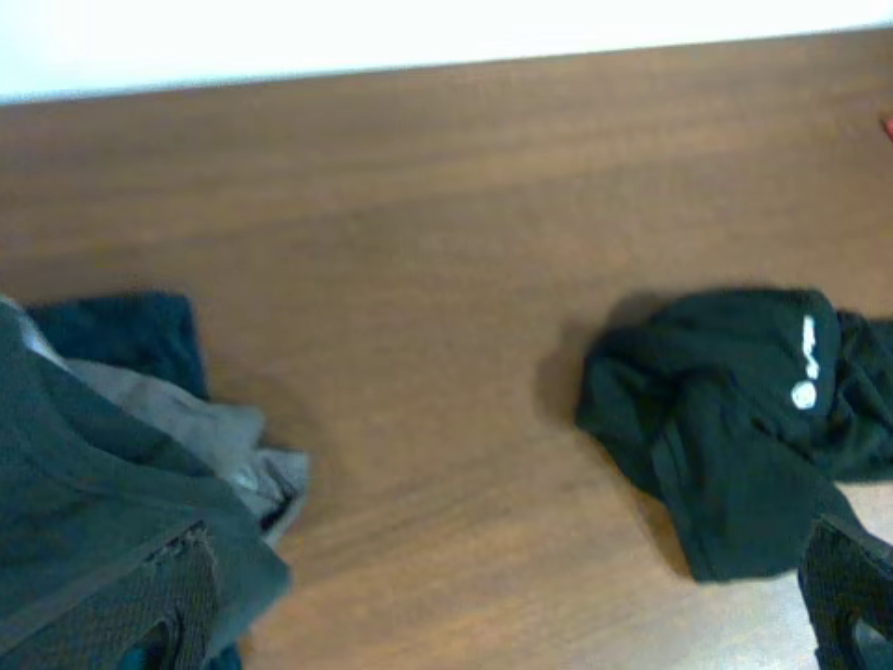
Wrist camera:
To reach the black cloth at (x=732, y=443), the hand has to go right.
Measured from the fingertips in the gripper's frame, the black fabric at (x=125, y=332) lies 27 cm to the left, 11 cm down and 30 cm forward.
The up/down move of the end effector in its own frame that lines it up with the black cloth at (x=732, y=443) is 19 cm down.
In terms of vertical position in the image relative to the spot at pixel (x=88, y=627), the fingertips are further up.
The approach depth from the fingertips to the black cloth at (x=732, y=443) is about 29 cm.
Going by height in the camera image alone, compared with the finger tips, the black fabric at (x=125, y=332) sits higher.
